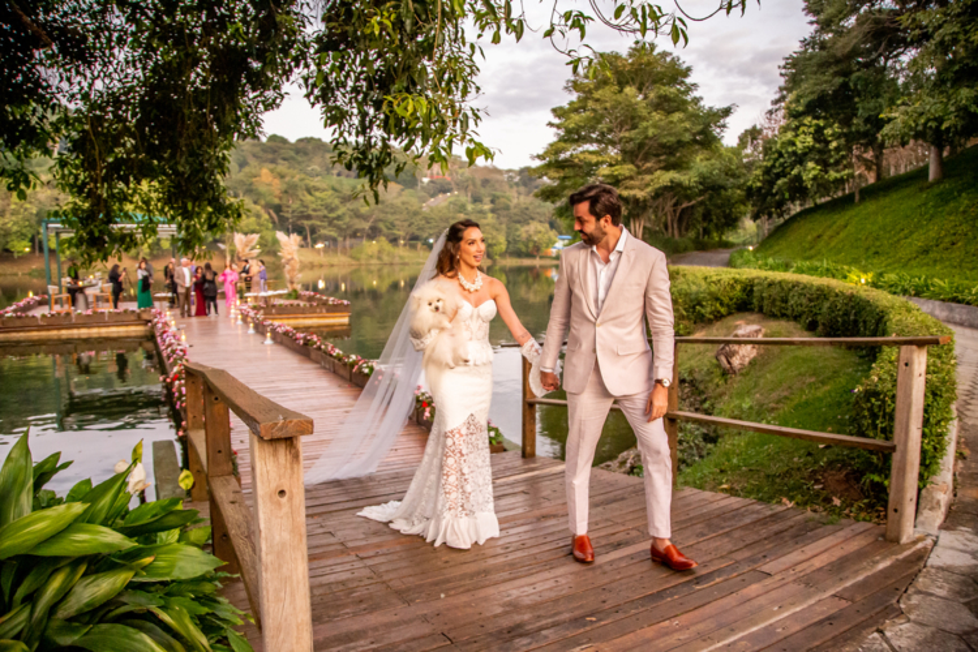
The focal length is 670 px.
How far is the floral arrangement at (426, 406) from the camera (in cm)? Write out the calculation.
Endpoints: (419, 385), (429, 422)
Physical size ≈ 40.1 cm
Size in pixels = √((429 − 419)² + (422 − 385)²) = 38 px
Distance = focal length × physical size / size in pixels = 670 × 40.1 / 38 = 707.0 cm
